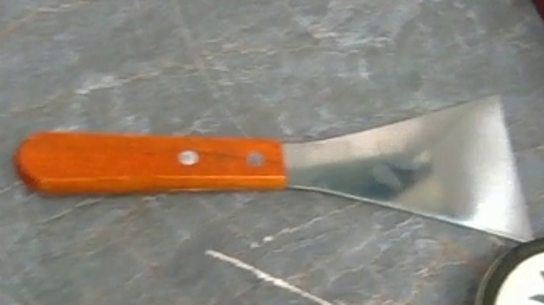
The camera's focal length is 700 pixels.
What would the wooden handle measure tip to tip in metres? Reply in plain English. It measures roughly 0.11 m.
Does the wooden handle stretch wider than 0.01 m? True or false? True
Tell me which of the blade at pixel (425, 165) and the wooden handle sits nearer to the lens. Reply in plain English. The wooden handle, by the look of it.
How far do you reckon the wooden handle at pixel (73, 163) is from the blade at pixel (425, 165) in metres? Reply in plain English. roughly 0.17 m
